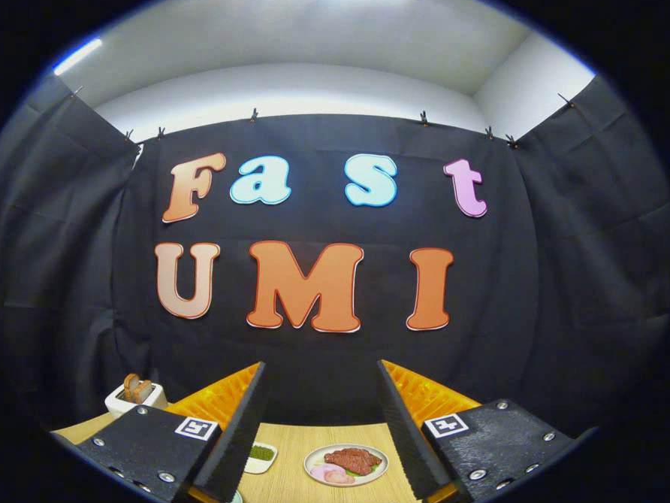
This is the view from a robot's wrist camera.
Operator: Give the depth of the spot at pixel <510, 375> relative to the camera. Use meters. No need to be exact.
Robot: About 0.70 m
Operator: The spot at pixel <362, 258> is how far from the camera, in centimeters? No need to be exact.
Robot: About 78 cm
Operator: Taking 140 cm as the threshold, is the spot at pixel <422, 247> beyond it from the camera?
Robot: No
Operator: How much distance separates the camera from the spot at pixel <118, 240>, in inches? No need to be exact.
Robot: About 29 in
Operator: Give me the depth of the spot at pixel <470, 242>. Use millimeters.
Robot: About 799 mm
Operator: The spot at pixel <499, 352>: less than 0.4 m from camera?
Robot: No
